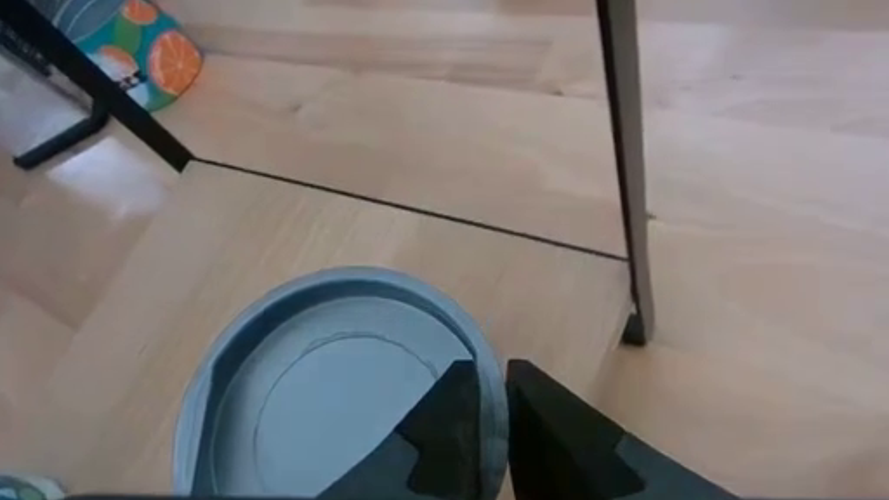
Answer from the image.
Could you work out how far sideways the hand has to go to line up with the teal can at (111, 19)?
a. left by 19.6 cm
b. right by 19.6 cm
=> a
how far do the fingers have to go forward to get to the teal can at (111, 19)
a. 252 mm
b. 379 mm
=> a
